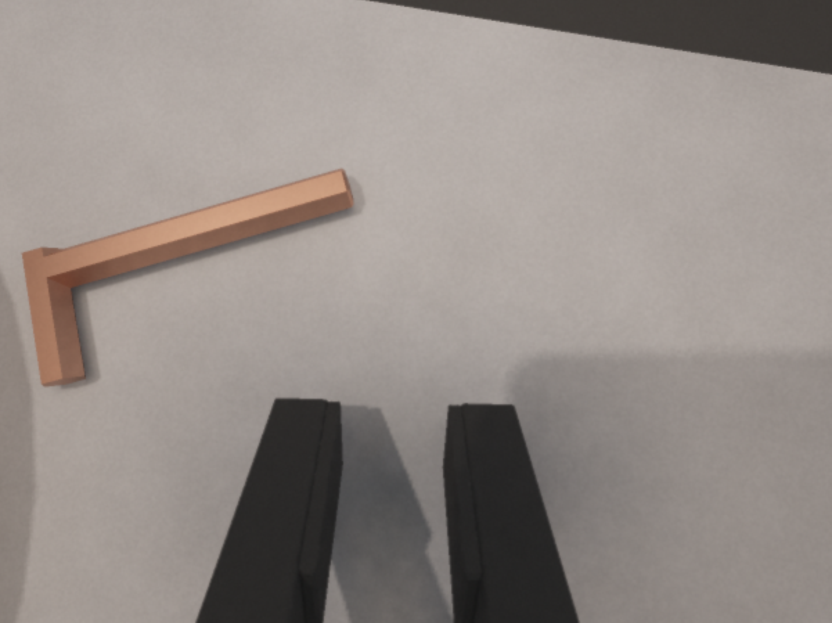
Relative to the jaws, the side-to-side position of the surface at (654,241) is 46 mm right.
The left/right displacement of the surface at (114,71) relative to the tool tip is 59 mm left.
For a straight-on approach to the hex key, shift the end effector 44 mm left and 21 mm up.
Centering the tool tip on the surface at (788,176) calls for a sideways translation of 70 mm right.
